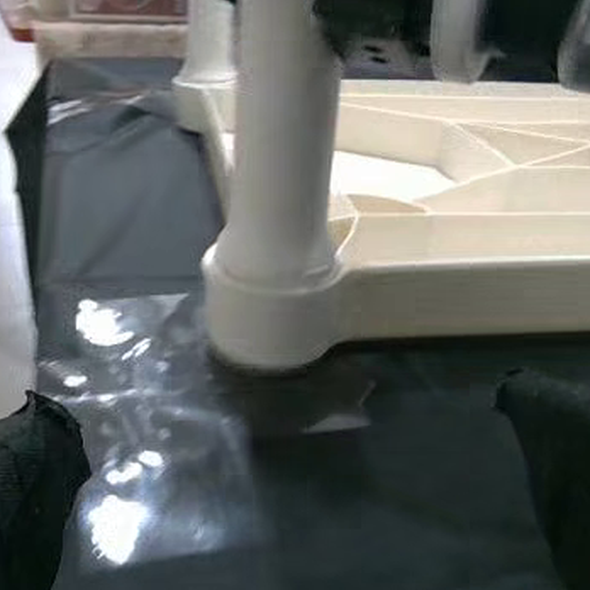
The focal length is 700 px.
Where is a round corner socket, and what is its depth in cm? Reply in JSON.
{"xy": [261, 329], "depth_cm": 26.2}
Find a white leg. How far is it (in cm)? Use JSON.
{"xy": [273, 270], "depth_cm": 25.3}
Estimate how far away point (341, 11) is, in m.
0.195
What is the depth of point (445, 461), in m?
0.230
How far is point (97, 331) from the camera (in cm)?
28.7
